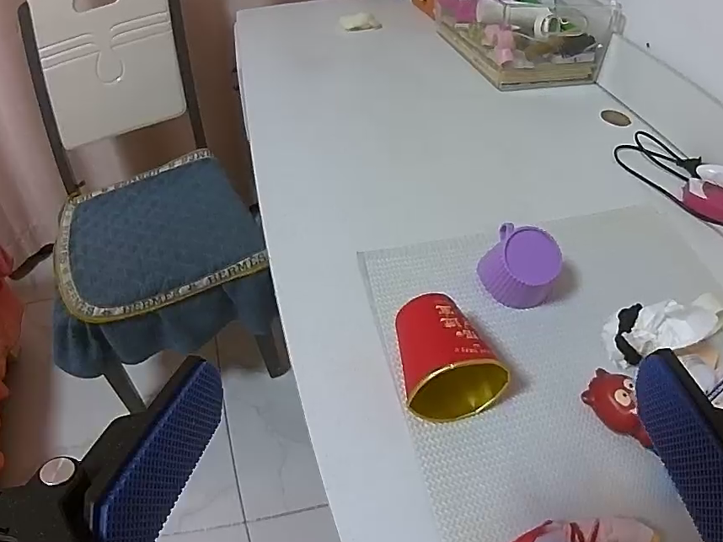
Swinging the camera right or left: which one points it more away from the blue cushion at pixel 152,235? right
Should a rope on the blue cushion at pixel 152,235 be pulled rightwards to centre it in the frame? yes
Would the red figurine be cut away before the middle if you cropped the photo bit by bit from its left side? no
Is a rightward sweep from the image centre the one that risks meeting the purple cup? yes
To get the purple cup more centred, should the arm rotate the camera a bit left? no
